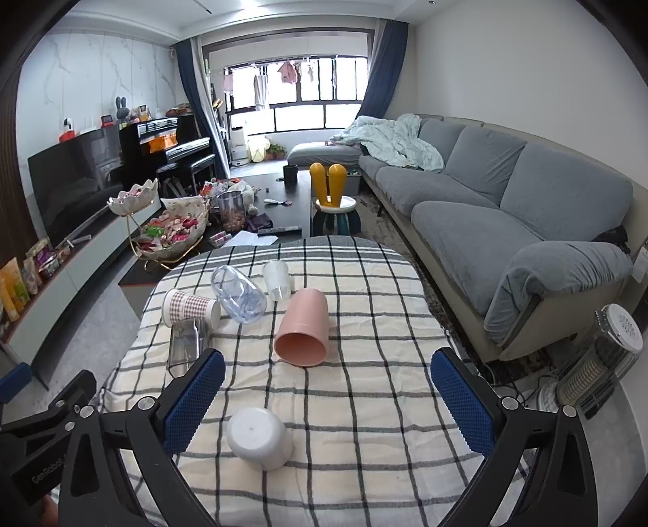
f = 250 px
the white cup seen at (259, 438) z distance from camera (millimeters): 199
plaid paper cup in view: Y
grey sofa in view: Y
farther item, point (342, 215) vs point (366, 344): point (342, 215)
